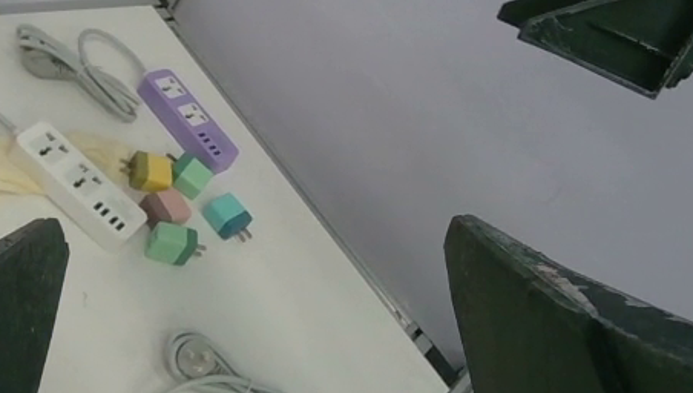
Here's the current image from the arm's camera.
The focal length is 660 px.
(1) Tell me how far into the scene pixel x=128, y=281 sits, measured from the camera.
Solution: 67.3 centimeters
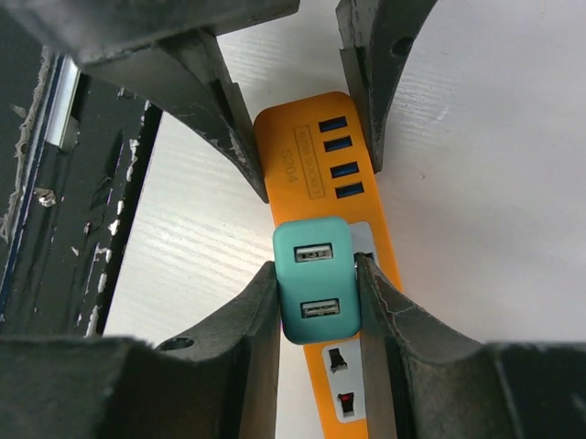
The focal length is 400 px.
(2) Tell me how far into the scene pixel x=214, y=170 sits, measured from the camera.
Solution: 22.8 centimeters
